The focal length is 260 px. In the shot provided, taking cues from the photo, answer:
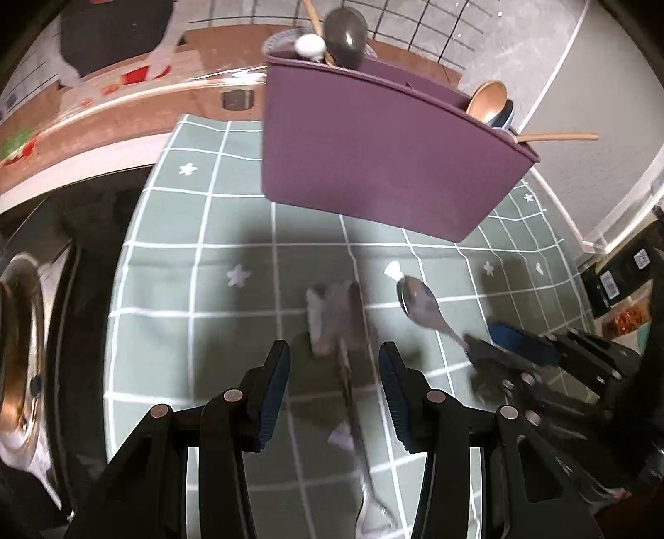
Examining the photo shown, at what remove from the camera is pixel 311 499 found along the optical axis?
0.303 ft

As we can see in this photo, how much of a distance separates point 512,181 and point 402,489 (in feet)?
0.68

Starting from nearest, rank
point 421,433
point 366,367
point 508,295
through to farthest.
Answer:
point 421,433, point 366,367, point 508,295

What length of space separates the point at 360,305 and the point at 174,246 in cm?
12.3

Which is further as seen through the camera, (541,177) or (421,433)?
(541,177)

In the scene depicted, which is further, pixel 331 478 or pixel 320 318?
pixel 320 318

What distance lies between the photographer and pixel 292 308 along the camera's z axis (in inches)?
5.58

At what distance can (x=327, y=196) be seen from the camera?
6.80 inches

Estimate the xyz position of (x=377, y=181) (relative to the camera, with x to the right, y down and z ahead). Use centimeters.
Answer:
(2.9, -6.5, 15.8)

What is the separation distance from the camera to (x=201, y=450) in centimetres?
5.0

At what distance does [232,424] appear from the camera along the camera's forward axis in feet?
0.20

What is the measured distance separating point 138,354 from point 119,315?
0.03 metres

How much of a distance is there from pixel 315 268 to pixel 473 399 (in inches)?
5.37

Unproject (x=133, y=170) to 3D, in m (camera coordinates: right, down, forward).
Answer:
(-0.181, -0.099, 0.162)

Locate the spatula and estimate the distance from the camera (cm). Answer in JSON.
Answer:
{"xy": [332, 315], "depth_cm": 14.4}

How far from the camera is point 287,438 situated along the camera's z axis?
108 mm

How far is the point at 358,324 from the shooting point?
144 millimetres

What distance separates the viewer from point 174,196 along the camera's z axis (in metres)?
0.15
